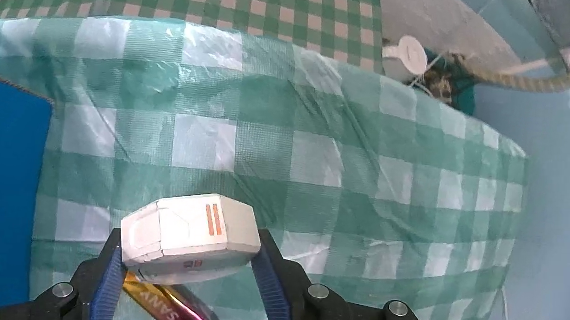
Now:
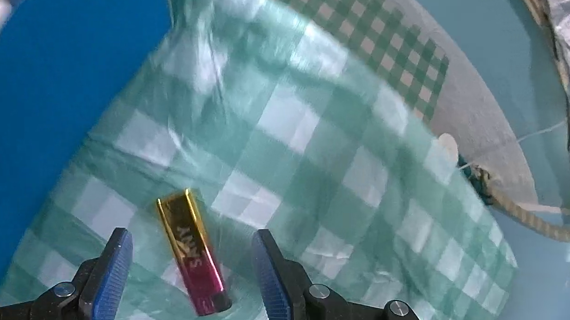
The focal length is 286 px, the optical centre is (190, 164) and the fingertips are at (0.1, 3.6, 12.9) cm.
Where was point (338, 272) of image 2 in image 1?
[324, 265]
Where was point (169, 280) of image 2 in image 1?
out of view
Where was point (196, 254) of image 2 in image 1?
[168, 309]
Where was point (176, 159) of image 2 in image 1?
[112, 230]
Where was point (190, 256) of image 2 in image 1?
[164, 312]
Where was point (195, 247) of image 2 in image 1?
[164, 304]
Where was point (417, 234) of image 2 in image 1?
[400, 186]
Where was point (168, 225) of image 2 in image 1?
[133, 294]
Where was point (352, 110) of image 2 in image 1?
[271, 97]
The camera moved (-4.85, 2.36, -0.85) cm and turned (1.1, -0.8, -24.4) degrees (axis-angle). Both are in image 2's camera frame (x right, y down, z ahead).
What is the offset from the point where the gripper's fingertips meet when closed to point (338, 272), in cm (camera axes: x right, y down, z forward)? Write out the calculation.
In image 1: (324, 265)
Lens distortion: too large to triangulate
Depth by eye ~ 16.6 cm
Right of the camera ~ 10.2 cm
Down from the camera ~ 7.4 cm
From the fingertips = (right, down, depth) - fingertips = (10.2, 7.4, 16.6) - (0.1, 3.6, 12.9) = (10.1, 3.8, 3.7) cm
Between the fingers? no
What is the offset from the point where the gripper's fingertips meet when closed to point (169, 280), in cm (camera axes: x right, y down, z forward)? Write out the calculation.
In image 1: out of view, so can't triangulate
Depth by eye ~ 16.9 cm
Right of the camera ~ -1.3 cm
Down from the camera ~ 7.3 cm
From the fingertips = (right, down, depth) - fingertips = (-1.3, 7.3, 16.9) - (0.1, 3.6, 12.9) = (-1.4, 3.7, 4.0) cm
Between the fingers? no
